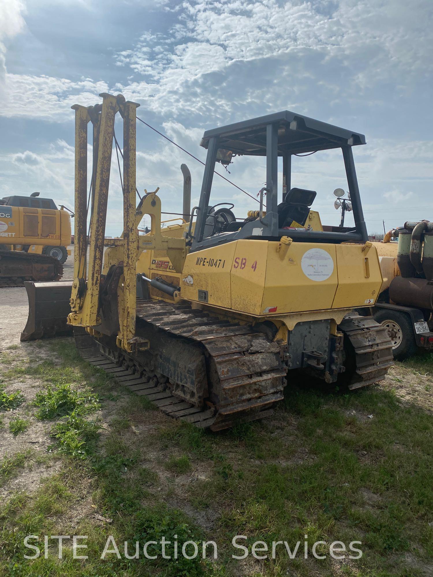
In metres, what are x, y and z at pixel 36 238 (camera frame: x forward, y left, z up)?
(16.09, 6.90, 1.91)

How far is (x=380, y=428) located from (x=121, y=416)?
2.87 m

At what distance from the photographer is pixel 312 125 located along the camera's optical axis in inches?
185

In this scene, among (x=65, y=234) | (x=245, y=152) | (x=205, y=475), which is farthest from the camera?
(x=65, y=234)

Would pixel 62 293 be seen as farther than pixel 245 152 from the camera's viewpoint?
Yes

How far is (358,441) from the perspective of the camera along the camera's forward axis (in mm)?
4289

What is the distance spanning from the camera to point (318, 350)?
16.5 ft

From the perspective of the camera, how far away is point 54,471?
361 centimetres

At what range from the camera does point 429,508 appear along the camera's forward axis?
3.29 meters

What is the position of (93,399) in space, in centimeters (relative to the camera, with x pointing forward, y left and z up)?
(512, 150, -136)

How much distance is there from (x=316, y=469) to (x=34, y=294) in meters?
5.95

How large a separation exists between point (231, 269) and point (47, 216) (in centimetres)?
1386

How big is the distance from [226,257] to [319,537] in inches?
106

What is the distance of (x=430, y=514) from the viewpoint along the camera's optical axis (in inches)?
127

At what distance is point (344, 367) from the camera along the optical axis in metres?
5.23

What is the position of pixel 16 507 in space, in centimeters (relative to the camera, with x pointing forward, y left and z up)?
(310, 147, -162)

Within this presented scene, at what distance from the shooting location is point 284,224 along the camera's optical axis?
492 cm

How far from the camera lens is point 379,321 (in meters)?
7.85

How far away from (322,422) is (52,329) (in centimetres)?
542

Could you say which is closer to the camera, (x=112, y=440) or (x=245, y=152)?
(x=112, y=440)

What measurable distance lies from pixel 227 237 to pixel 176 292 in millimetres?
1169

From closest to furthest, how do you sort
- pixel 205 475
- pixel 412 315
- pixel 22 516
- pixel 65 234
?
pixel 22 516 → pixel 205 475 → pixel 412 315 → pixel 65 234

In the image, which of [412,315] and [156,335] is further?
[412,315]
